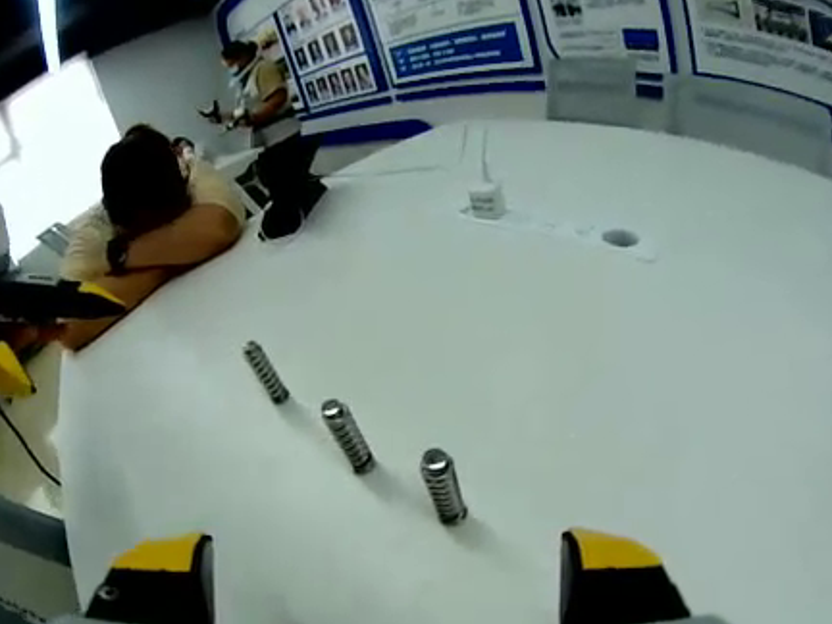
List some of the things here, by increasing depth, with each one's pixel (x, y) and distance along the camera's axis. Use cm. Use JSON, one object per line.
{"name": "metal spring", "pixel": [438, 470], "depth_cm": 17.2}
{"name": "metal spring", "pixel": [336, 415], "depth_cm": 21.7}
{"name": "metal spring", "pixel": [255, 355], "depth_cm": 28.9}
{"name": "gray plastic chair", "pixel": [588, 89], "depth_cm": 140.2}
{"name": "gray plastic chair", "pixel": [56, 237], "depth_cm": 173.7}

